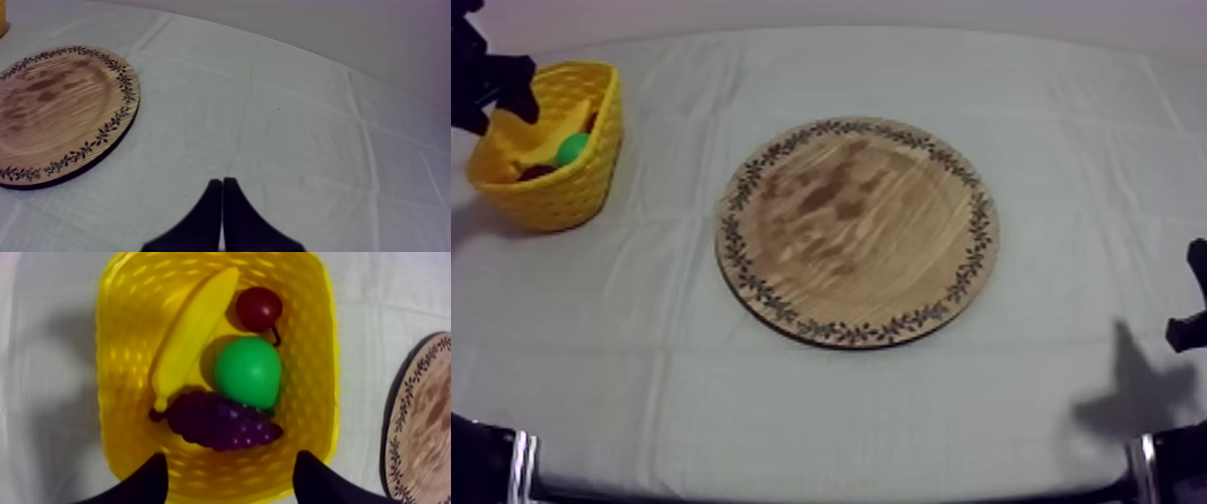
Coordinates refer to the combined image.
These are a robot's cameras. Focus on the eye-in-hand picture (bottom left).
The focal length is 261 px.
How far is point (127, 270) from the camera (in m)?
0.190
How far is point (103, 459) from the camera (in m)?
0.284
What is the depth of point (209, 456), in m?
0.254
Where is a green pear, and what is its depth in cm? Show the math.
Pixel: (249, 372)
Edges: (214, 367), (281, 375)
Size in pixels = sqrt((281 - 214)**2 + (375 - 367)**2) = 67 px
Actual size ~ 6.5 cm
Distance = focal length * actual size / size in pixels = 261 * 6.5 / 67 = 25.3 cm
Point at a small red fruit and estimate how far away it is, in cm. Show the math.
Pixel: (259, 308)
Edges: (244, 328), (270, 289)
Size in pixels = sqrt((270 - 244)**2 + (328 - 289)**2) = 47 px
Actual size ~ 4.8 cm
Distance = focal length * actual size / size in pixels = 261 * 4.8 / 47 = 26.7 cm
